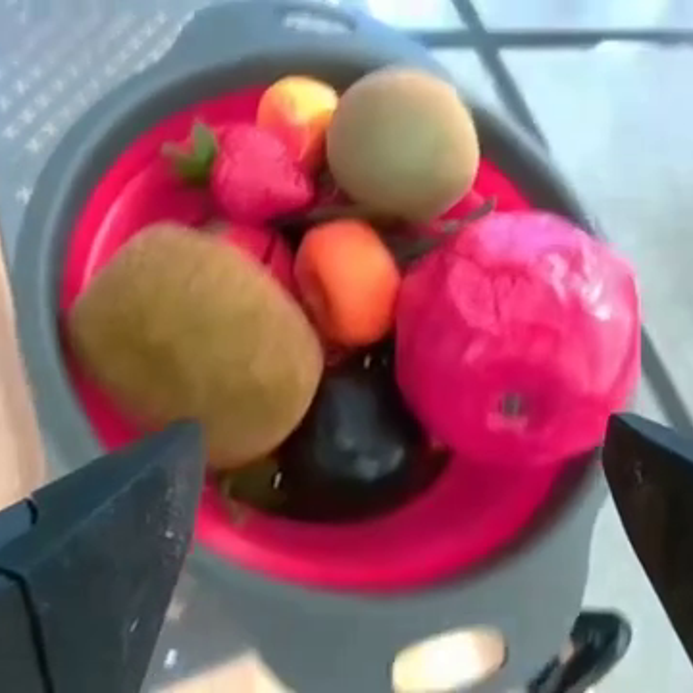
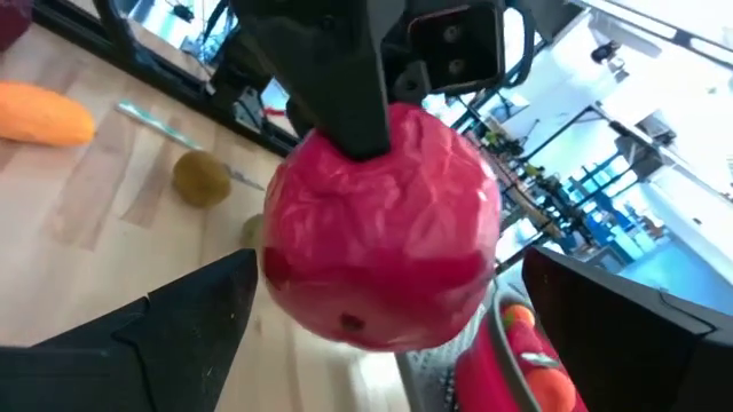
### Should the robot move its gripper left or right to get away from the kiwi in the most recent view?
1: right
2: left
1

